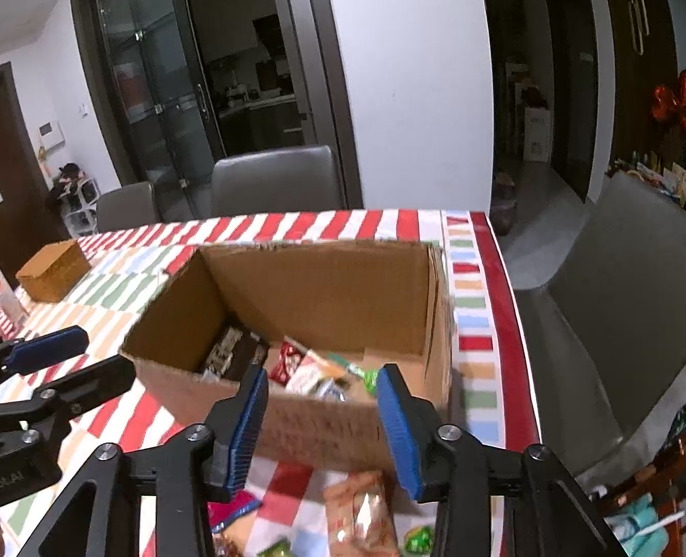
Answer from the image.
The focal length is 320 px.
Prompt: Along the viewing direction, how far away is the surface at [408, 31]? In meters, please. Reply in plain English.
Response: It's 0.92 m away.

Prompt: Checking: how far is the surface at [228, 60] from my camera right now? In meters, please. Reply in plain English.
Response: 3.03 m, roughly.

Prompt: Give the depth of the surface at [281, 110] relative to the camera. In meters, please. Reply in plain English.
Response: About 3.10 m.

Prompt: How far is the surface at [534, 88] from me, looking through this camera? In meters, please. Reply in plain English.
Response: It's about 2.49 m away.

Prompt: Relative to the camera, is the surface at [447, 150] nearer than the surface at [257, 130]? Answer yes or no.
Response: Yes.

Prompt: How far does the camera sit from the surface at [409, 194]? In meters, please. Reply in plain English.
Response: 1.39 m, roughly.

